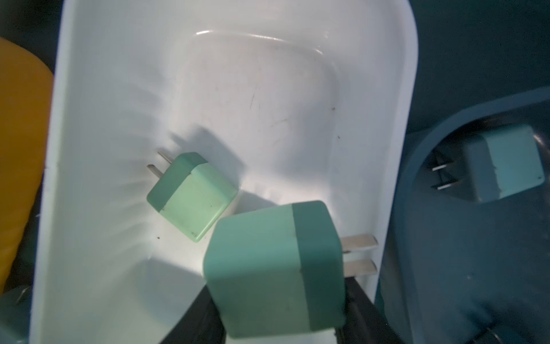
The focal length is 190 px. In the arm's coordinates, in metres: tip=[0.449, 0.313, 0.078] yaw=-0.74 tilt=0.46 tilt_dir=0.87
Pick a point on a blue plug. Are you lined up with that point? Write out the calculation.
Blue plug: at (502, 164)
Going straight down, the gripper lands at: (284, 275)
Offset right in the picture ≈ 0.140 m
Offset up in the picture ≈ 0.051 m
Picture right, in the arm's axes = (cos(yaw), sin(yaw)) = (cos(-0.74), sin(-0.74)) = (0.738, -0.674)
Picture up, in the arm's axes = (-sin(yaw), cos(yaw)) = (0.674, 0.738)
Move = offset right × picture right + offset up × picture up = 0.140 × (0.738, -0.674) + 0.051 × (0.674, 0.738) = (0.138, -0.057) m
New position = tip + move = (0.449, 0.313) + (0.138, -0.057) = (0.587, 0.256) m
Distance to move = √(0.138² + (-0.057)²) = 0.149 m
Lined up (within 0.02 m)? 0.149 ≥ 0.02, so no
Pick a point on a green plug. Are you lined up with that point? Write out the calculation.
Green plug: at (267, 268)
Going straight down, the gripper lands at: (284, 275)
Offset right in the picture ≈ -0.006 m
Offset up in the picture ≈ 0.017 m
Picture right, in the arm's axes = (cos(yaw), sin(yaw)) = (cos(-0.74), sin(-0.74)) = (0.738, -0.674)
Picture up, in the arm's axes = (-sin(yaw), cos(yaw)) = (0.674, 0.738)
Move = offset right × picture right + offset up × picture up = -0.006 × (0.738, -0.674) + 0.017 × (0.674, 0.738) = (0.007, 0.017) m
New position = tip + move = (0.449, 0.313) + (0.007, 0.017) = (0.456, 0.330) m
Distance to move = √(0.007² + 0.017²) = 0.018 m
Lined up (within 0.02 m)? 0.018 < 0.02, so yes
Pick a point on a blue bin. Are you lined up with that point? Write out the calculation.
Blue bin: at (446, 268)
Going straight down, the gripper lands at: (284, 275)
Offset right in the picture ≈ 0.132 m
Offset up in the picture ≈ -0.027 m (measured parallel to the ground, though from here the point appears above the landing spot)
Picture right, in the arm's axes = (cos(yaw), sin(yaw)) = (cos(-0.74), sin(-0.74)) = (0.738, -0.674)
Picture up, in the arm's axes = (-sin(yaw), cos(yaw)) = (0.674, 0.738)
Move = offset right × picture right + offset up × picture up = 0.132 × (0.738, -0.674) + (-0.027) × (0.674, 0.738) = (0.079, -0.109) m
New position = tip + move = (0.449, 0.313) + (0.079, -0.109) = (0.528, 0.204) m
Distance to move = √(0.079² + (-0.109)²) = 0.135 m
Lined up (within 0.02 m)? 0.135 ≥ 0.02, so no
